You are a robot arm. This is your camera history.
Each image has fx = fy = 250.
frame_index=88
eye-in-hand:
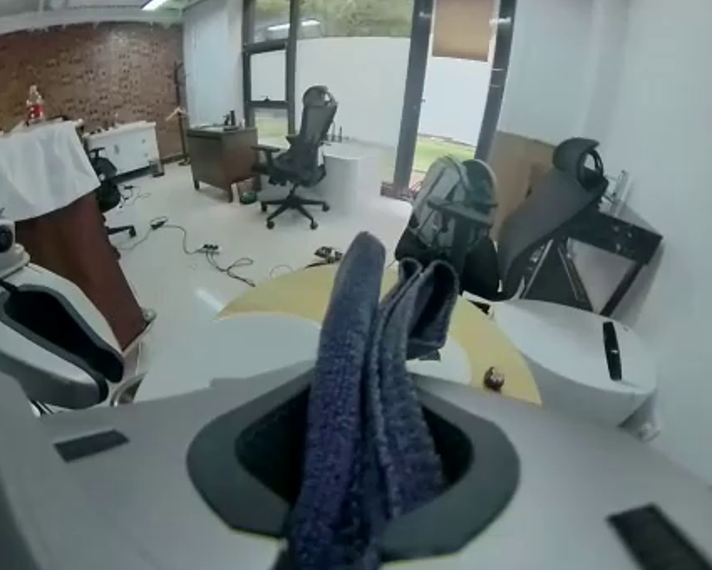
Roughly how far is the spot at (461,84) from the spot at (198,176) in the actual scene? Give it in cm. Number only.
302

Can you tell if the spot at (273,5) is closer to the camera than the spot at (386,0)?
no

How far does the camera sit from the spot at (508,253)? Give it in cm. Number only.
96

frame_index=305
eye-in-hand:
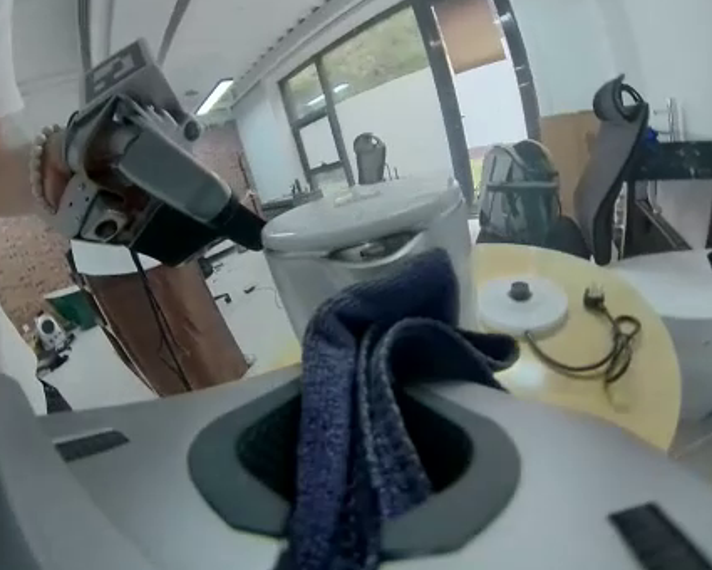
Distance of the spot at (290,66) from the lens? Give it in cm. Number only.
282

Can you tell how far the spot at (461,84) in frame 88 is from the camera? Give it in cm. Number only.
183

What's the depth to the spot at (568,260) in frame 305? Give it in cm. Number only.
40

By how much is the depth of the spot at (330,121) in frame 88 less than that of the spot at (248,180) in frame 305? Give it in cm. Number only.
260

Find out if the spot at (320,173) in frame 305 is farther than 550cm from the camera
no

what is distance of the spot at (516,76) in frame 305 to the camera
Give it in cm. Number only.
159

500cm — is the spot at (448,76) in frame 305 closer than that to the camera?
yes

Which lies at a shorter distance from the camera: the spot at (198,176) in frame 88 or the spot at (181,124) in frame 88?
spot at (198,176) in frame 88

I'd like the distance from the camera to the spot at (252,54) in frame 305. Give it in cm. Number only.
248

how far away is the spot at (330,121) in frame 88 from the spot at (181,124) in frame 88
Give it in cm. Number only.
335

